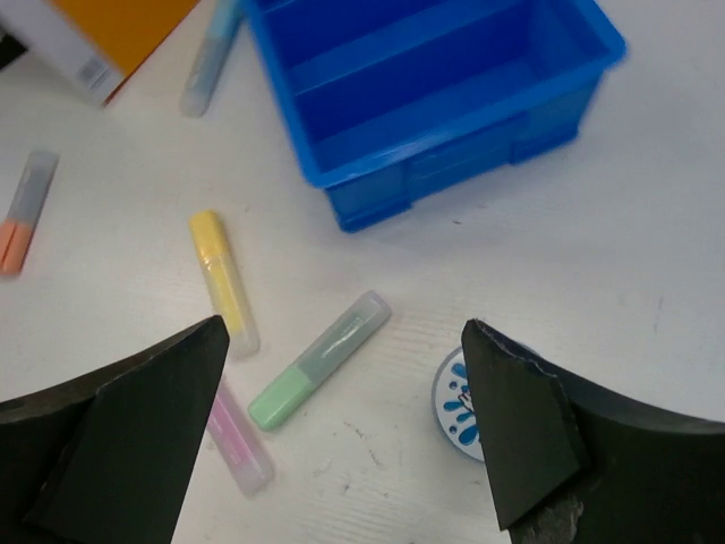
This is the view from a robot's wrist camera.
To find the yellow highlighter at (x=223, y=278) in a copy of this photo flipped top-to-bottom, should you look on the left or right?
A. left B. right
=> A
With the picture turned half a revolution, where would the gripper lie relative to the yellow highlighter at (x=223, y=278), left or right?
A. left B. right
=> A
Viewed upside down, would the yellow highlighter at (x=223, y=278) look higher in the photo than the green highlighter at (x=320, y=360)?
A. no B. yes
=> A
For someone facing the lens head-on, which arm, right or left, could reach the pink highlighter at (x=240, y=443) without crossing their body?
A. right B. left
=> A
